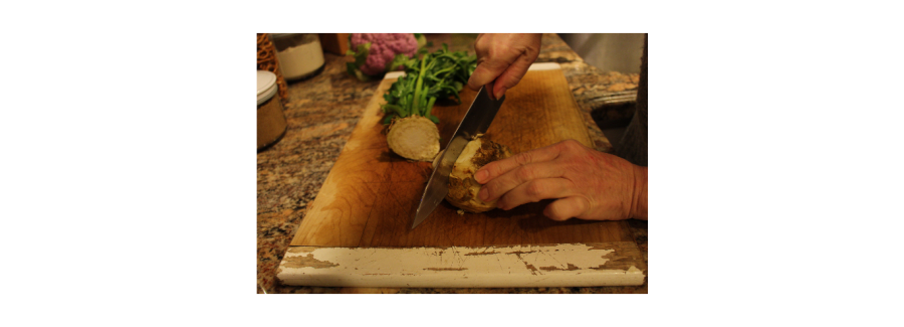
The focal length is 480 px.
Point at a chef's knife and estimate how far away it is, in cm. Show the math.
Pixel: (455, 148)
Edge pixels: (412, 228), (492, 85)
Apparent size = √((492 - 412)² + (228 - 85)²) = 164 px
Real size ≈ 21.7 cm
Distance = focal length · real size / apparent size = 480 · 21.7 / 164 = 63.5 cm
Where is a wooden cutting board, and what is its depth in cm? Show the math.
Pixel: (452, 238)
Edge pixels: (301, 223), (624, 223)
Apparent size = 624 - 301 = 323 px
Real size ≈ 37.5 cm
Distance = focal length · real size / apparent size = 480 · 37.5 / 323 = 55.7 cm
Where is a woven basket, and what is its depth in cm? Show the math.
Pixel: (269, 60)
Edge pixels: (258, 32), (284, 100)
Apparent size = √((284 - 258)² + (100 - 32)²) = 73 px
Real size ≈ 13.3 cm
Distance = focal length · real size / apparent size = 480 · 13.3 / 73 = 87.5 cm
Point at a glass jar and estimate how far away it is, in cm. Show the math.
Pixel: (268, 111)
Edge pixels: (266, 70), (270, 144)
Apparent size = √((270 - 266)² + (144 - 70)²) = 74 px
Real size ≈ 11.8 cm
Distance = focal length · real size / apparent size = 480 · 11.8 / 74 = 76.5 cm
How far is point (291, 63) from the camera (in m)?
1.055
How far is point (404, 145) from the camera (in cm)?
69.0
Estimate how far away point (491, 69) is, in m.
0.690
